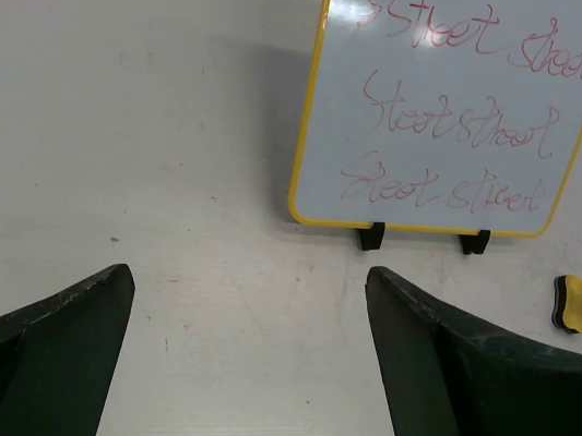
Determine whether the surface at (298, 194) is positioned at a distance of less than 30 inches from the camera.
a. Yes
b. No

a.

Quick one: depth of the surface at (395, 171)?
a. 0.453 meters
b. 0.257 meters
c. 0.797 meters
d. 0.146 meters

a.

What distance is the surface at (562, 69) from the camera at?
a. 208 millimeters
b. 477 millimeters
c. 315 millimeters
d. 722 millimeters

b.

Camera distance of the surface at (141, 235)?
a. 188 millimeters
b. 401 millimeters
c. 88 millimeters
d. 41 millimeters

b.

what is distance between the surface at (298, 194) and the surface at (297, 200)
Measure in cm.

0.6 centimeters.

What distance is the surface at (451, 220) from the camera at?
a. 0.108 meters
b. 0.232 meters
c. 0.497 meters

c.

